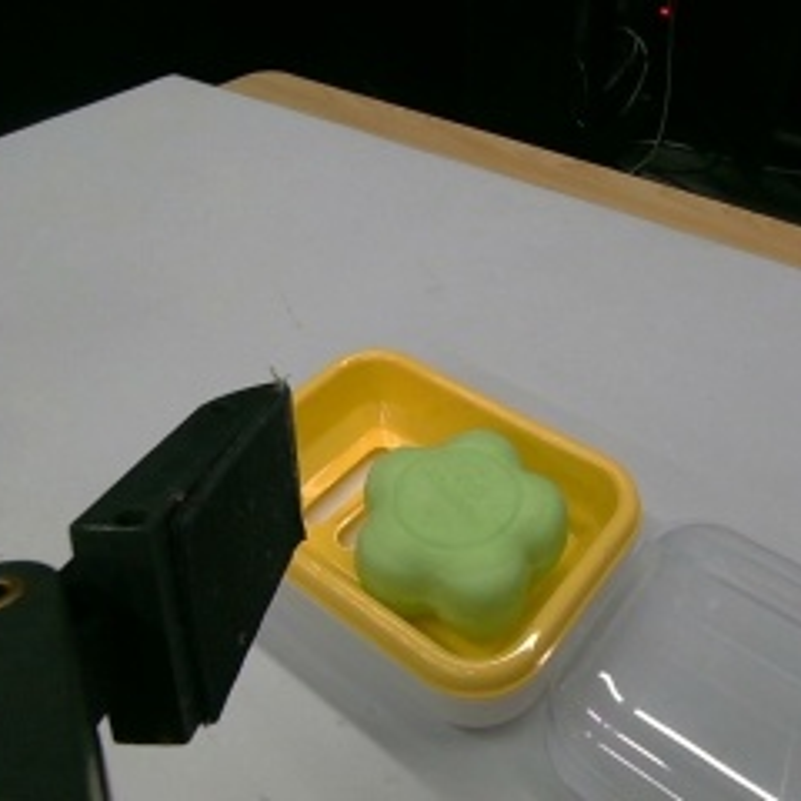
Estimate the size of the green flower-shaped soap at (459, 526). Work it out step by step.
Real size: about 6.0 cm
Edge pixels: (365, 497), (556, 557)
Size in the image = sqrt((556 - 365)^2 + (557 - 497)^2) = 200 px
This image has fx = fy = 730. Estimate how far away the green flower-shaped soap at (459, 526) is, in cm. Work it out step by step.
Distance = focal length * real size / size in the image = 730 * 6.0 / 200 = 21.9 cm
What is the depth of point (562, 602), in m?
0.203
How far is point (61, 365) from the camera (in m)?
0.334
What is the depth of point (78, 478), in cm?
28.4
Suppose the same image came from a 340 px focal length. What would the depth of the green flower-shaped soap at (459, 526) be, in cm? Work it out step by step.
Distance = focal length * real size / size in the image = 340 * 6.0 / 200 = 10.2 cm
